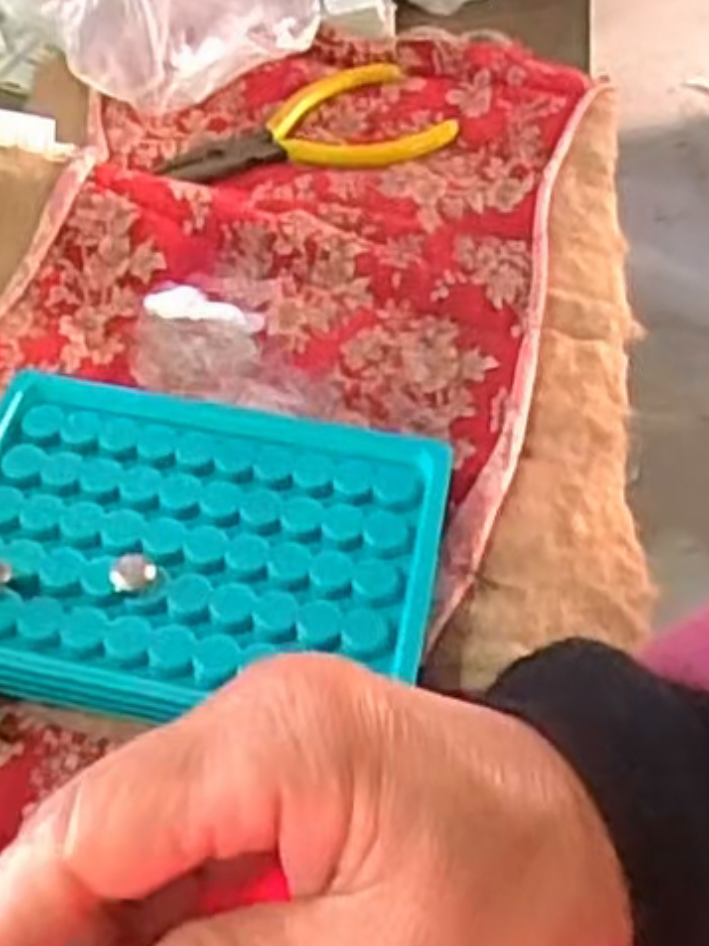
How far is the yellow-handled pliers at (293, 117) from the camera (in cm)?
51.7
